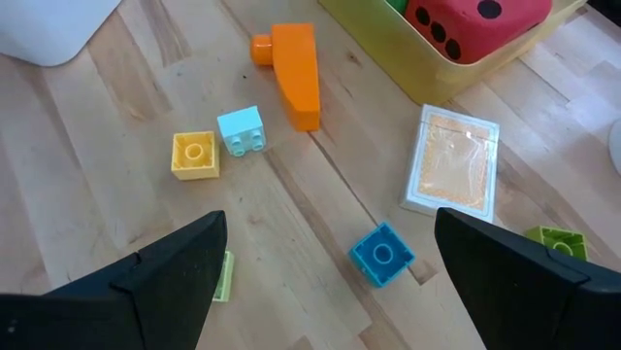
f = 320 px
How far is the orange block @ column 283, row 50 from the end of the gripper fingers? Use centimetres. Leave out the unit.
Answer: 20.5
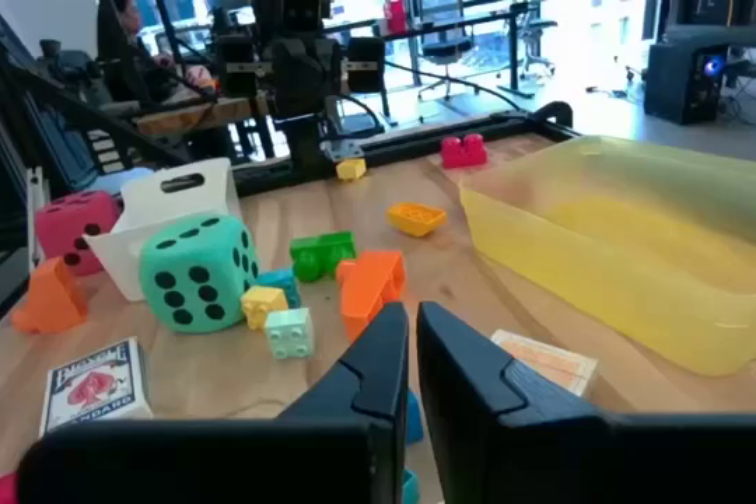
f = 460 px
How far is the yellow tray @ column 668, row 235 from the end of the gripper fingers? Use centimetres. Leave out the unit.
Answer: 39.9
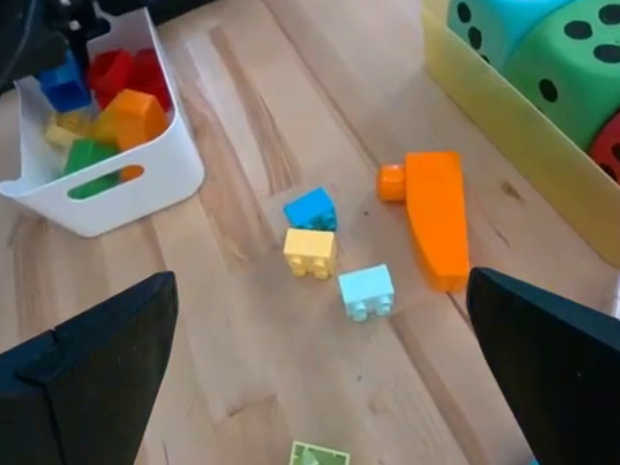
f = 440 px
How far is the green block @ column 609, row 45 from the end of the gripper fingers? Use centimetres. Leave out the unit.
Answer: 27.2
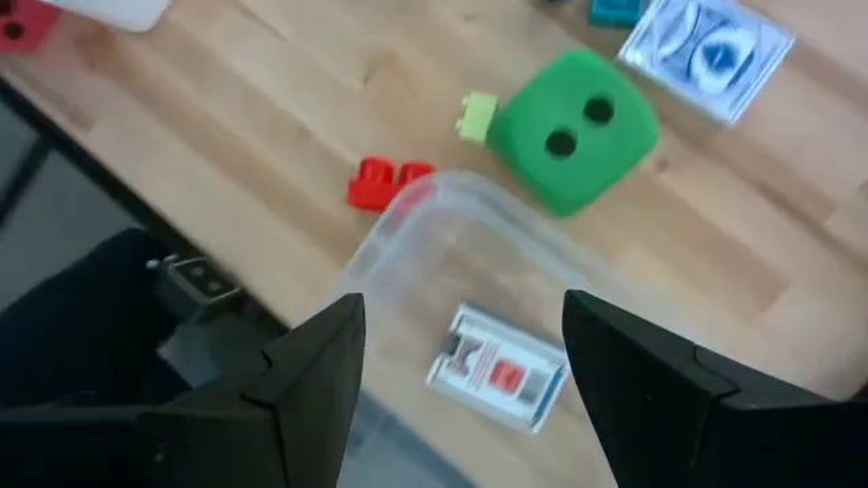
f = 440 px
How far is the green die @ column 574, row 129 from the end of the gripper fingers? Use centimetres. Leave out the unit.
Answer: 17.9
